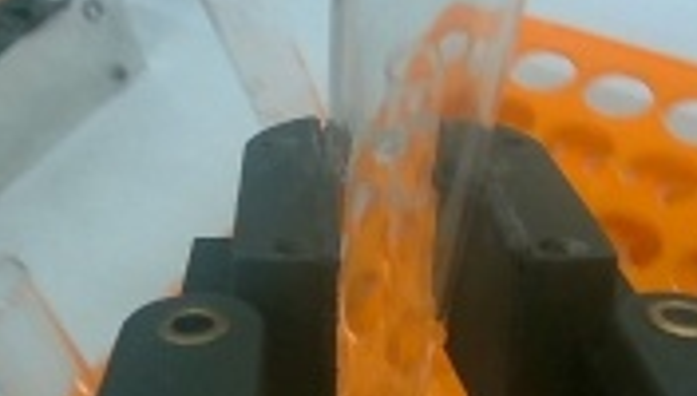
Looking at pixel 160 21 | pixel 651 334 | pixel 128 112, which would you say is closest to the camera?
pixel 651 334

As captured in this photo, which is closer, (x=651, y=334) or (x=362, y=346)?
(x=651, y=334)

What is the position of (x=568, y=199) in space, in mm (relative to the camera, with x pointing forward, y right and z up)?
(87, 22, 0)

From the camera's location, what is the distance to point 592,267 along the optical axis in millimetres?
78

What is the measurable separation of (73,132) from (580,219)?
0.279m

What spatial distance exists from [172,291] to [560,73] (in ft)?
0.441

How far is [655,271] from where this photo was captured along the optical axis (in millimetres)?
192

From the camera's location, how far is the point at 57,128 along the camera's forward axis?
323 mm

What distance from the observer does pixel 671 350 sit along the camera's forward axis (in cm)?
7.1

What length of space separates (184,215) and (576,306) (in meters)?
0.227

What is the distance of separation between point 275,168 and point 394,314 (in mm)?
20

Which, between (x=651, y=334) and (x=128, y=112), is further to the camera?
(x=128, y=112)

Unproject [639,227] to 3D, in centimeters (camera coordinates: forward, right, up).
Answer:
(20.3, 6.8, -0.7)

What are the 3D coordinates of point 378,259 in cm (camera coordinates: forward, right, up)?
(8.6, 0.3, -0.6)

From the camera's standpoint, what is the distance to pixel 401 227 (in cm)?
8.3

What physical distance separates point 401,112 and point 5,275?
8.2 centimetres

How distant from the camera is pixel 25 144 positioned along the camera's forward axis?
31.5 centimetres

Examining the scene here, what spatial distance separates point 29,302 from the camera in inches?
4.97

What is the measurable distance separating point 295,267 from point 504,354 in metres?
0.021

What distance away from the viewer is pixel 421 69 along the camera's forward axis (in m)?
0.072

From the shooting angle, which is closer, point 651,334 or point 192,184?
point 651,334

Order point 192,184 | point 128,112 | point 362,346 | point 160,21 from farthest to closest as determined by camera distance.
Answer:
1. point 160,21
2. point 128,112
3. point 192,184
4. point 362,346

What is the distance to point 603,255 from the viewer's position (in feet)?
0.255
